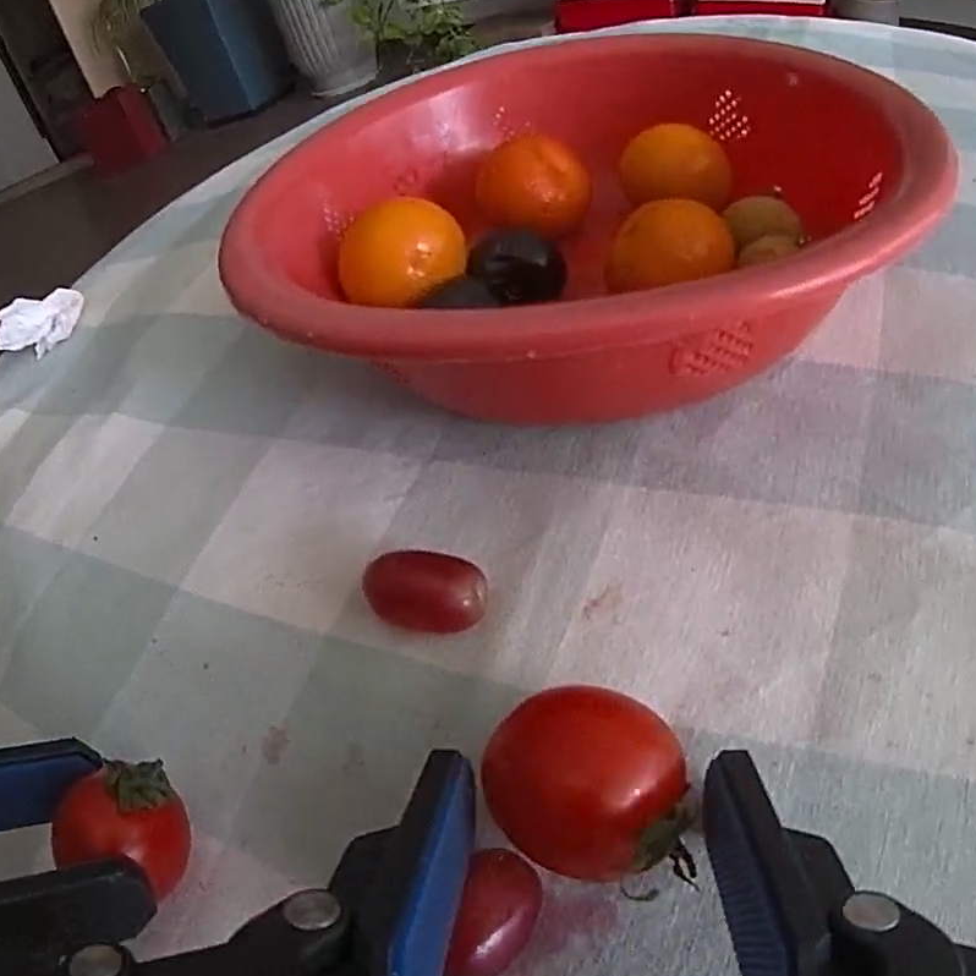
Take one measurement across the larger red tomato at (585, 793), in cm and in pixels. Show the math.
Actual size ≈ 3.2 cm
Edges: (585, 686), (585, 879)
Size in pixels = 879 − 686 = 193 px
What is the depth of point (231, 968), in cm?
6.6
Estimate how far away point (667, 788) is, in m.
0.114
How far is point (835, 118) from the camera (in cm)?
18.7
